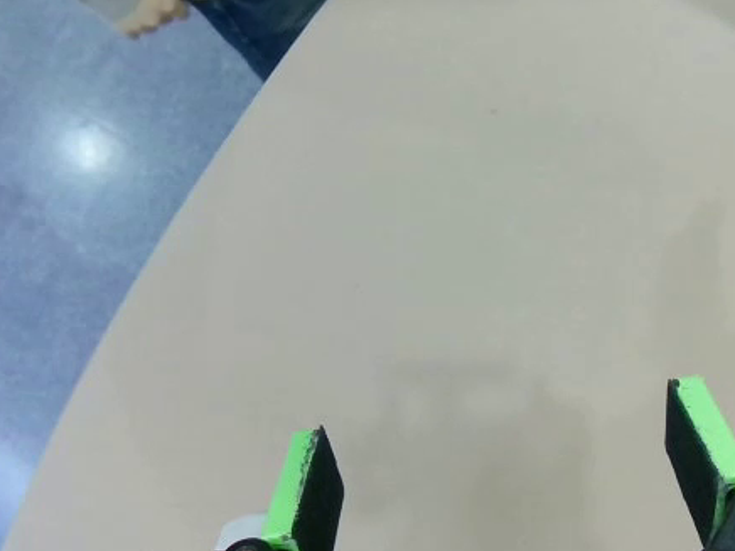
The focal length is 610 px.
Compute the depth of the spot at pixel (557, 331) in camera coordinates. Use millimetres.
The spot at pixel (557, 331) sits about 418 millimetres away.
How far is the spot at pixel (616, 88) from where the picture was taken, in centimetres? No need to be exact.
It's roughly 44 centimetres from the lens.
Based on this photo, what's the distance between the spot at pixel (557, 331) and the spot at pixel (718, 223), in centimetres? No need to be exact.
About 15 centimetres, straight-line.
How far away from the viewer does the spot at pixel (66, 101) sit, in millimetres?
Roughly 1702 millimetres from the viewpoint.
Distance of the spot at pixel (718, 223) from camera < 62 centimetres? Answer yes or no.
yes
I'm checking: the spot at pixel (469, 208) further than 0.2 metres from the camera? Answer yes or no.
yes
